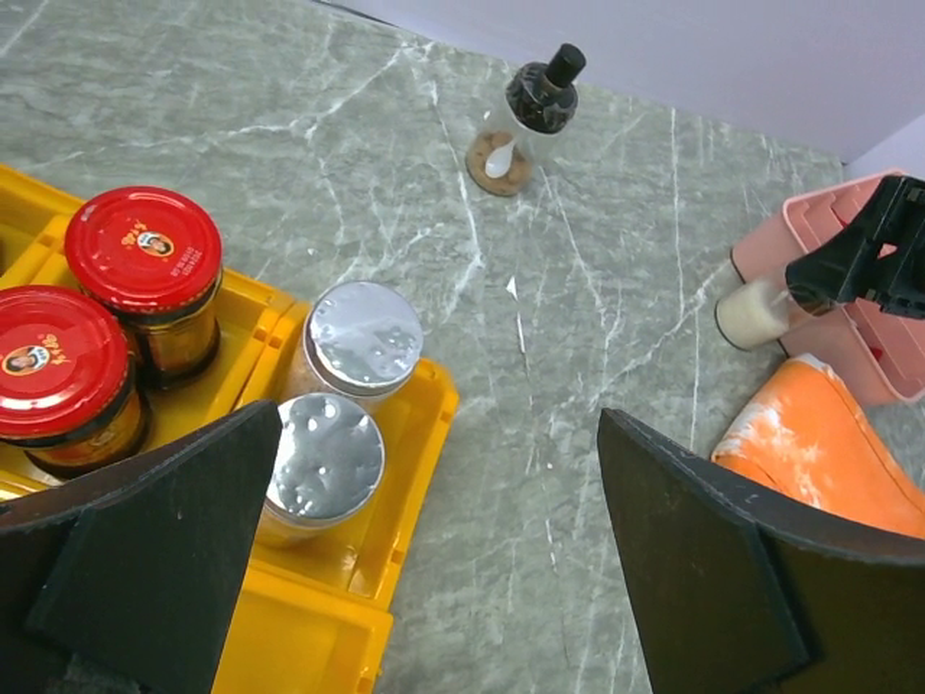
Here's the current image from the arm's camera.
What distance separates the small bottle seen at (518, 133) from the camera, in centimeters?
48.2cm.
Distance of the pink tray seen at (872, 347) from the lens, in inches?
23.2in.
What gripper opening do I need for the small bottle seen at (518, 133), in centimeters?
5.5cm.
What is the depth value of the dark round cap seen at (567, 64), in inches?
17.3in.
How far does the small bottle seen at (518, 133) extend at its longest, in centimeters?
14.4cm.
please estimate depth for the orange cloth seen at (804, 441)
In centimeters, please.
52.9cm.
